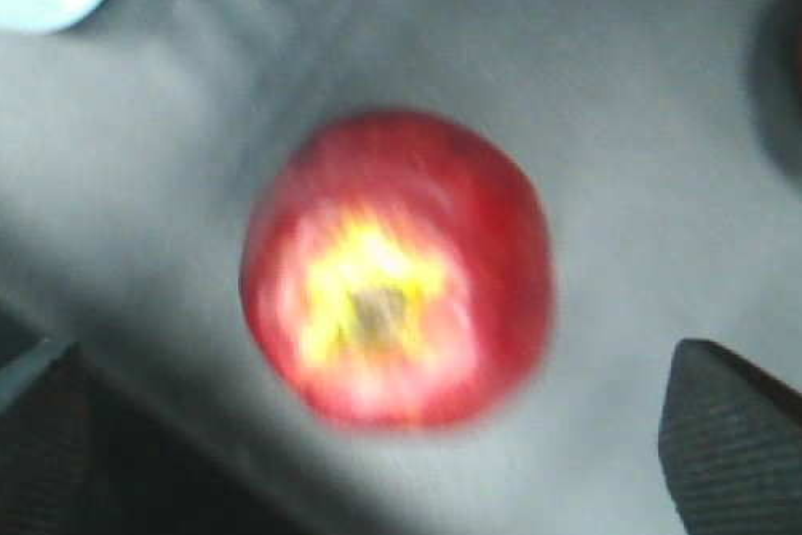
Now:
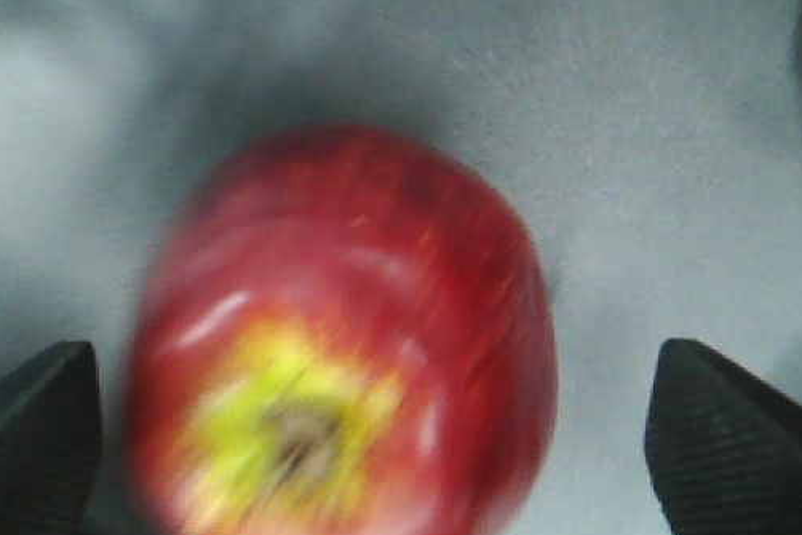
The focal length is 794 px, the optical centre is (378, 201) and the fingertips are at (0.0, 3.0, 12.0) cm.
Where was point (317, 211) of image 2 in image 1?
[388, 158]
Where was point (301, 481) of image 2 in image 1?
[374, 335]
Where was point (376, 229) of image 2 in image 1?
[430, 169]
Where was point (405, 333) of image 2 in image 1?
[450, 234]
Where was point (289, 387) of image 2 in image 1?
[368, 272]
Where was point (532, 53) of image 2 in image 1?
[544, 67]
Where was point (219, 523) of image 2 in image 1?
[317, 364]
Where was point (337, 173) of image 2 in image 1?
[401, 135]
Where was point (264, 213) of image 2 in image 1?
[349, 160]
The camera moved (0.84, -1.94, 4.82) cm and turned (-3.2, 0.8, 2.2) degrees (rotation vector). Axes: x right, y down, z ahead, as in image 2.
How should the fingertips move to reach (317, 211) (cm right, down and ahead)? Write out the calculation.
Match in image 1: (388, 158)
Lens distortion: small
Corrected for the turn = (388, 158) rotated by (3.2, -0.8, -2.2) degrees = (374, 113)
Parallax in y = 113 − 211 = -98 px
Pixels from centre = 113 − 201 = -88 px
Depth = (focal length × move down − pixels from centre × move ahead) / parallax = (794 × (-1.94) − (-88) × 4.82) / (-98) = (-1540.36 − (-424.16)) / (-98) = -1116.2 / (-98) = 11.4 cm
Right of the camera = (x − centre x) × depth / focal length = (317 − 378) × 11.4 / 794 = -0.9 cm
Down from the camera = (y − centre y) × depth / focal length = (211 − 201) × 11.4 / 794 = 0.1 cm
From the fingertips = (right, down, depth) − fingertips = (-0.9, 0.1, 11.4) − (0.0, 3.0, 12.0) = (-0.9, -2.9, -0.6) cm
Between the fingers? no
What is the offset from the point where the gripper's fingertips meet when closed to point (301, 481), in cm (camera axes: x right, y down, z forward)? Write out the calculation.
Match in image 1: (374, 335)
Lens distortion: small
Corrected for the turn = (374, 335) rotated by (3.2, -0.8, -2.2) degrees = (367, 290)
Parallax in y = 290 − 481 = -191 px
Pixels from centre = 290 − 201 = 89 px
Depth = (focal length × move down − pixels from centre × move ahead) / parallax = (794 × (-1.94) − 89 × 4.82) / (-191) = (-1540.36 − 428.98) / (-191) = -1969.34 / (-191) = 10.3 cm
Right of the camera = (x − centre x) × depth / focal length = (301 − 378) × 10.3 / 794 = -1.0 cm
Down from the camera = (y − centre y) × depth / focal length = (481 − 201) × 10.3 / 794 = 3.6 cm
From the fingertips = (right, down, depth) − fingertips = (-1.0, 3.6, 10.3) − (0.0, 3.0, 12.0) = (-1.0, 0.6, -1.7) cm
Between the fingers? yes
